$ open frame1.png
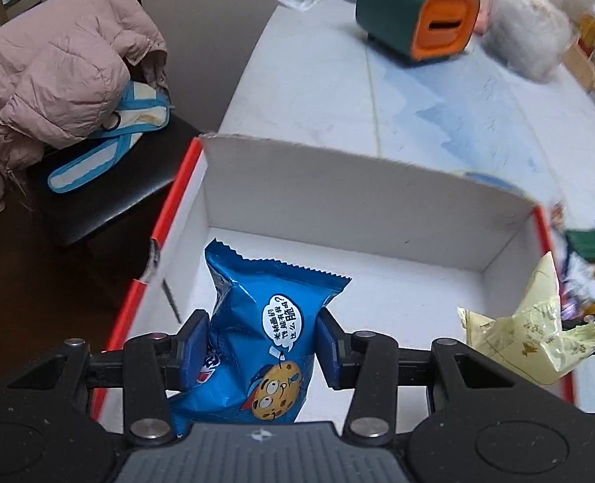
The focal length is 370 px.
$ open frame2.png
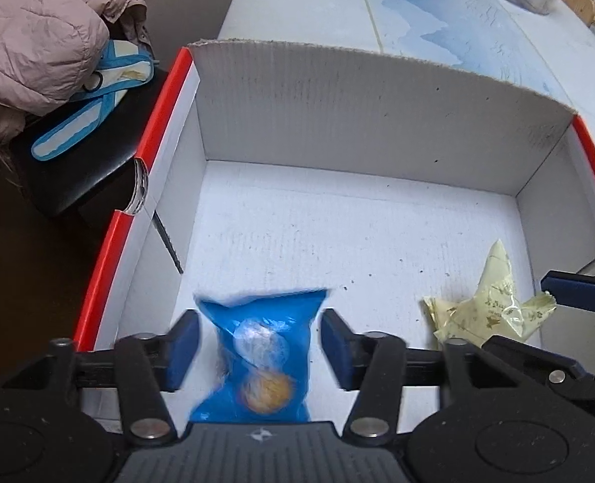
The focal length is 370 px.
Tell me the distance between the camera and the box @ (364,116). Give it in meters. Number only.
0.246
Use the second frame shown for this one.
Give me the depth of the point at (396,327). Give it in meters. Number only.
0.237
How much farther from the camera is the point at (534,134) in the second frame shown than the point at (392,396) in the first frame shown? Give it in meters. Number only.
0.167
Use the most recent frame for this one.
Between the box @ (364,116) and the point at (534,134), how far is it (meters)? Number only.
0.139
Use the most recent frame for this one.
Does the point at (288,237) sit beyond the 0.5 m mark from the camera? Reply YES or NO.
NO
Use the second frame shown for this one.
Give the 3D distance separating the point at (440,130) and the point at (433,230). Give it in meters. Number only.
0.076
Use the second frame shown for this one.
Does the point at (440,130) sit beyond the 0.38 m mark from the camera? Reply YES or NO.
NO
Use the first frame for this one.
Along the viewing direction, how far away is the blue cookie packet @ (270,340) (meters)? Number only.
0.124
